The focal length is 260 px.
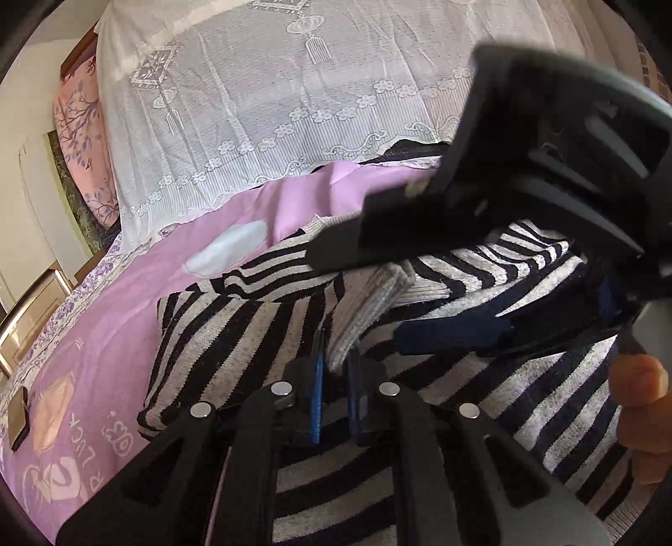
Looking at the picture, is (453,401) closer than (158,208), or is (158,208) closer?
(453,401)

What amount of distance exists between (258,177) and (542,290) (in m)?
0.689

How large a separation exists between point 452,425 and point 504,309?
0.477 feet

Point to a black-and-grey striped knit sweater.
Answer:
(261, 336)

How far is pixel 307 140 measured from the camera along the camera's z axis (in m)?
0.610

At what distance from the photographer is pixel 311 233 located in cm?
32.7

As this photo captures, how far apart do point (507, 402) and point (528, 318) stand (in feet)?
0.159

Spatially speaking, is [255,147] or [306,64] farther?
[255,147]

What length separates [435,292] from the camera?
182mm

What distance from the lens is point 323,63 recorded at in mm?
484

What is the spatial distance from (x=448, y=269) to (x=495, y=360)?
0.313 feet

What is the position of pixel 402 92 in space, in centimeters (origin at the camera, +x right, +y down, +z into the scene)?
(17.4, -46.7, 52.1)

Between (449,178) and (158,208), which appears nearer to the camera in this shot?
(449,178)

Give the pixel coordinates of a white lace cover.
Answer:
(294, 105)

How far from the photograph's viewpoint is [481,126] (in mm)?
38

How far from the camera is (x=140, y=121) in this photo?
20.28 inches

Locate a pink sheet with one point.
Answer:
(104, 319)

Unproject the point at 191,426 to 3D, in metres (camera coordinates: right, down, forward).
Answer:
(-0.041, 0.043, 0.057)

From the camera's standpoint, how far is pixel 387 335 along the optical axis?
16.0cm

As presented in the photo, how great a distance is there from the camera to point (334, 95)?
1.764 ft
